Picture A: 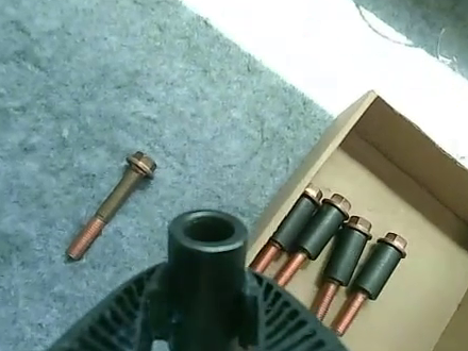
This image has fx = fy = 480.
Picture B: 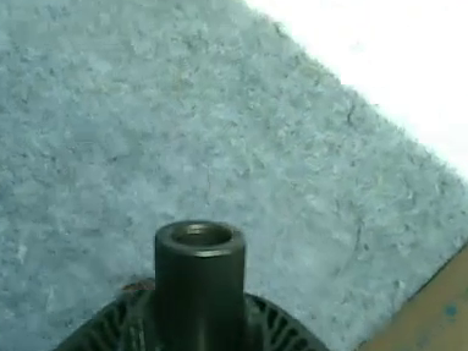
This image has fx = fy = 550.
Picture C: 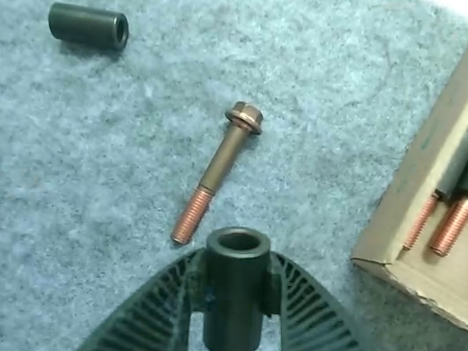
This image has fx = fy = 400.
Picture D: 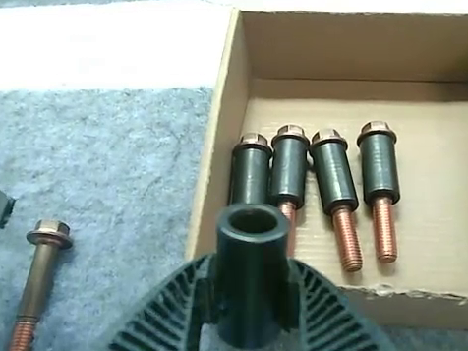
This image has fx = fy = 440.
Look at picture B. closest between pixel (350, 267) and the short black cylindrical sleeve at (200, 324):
the short black cylindrical sleeve at (200, 324)
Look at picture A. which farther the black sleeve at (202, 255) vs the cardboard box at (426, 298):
the cardboard box
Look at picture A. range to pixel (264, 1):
13.9 in
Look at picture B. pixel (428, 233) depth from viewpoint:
8.6 in
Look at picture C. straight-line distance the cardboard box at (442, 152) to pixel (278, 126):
3.2 in
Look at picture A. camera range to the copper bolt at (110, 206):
11.4 in
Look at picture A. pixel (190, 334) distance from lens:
4.5 in
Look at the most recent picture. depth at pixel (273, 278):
4.3 in
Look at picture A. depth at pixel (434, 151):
12.0 in
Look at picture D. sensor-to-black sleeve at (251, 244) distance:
4.1 in
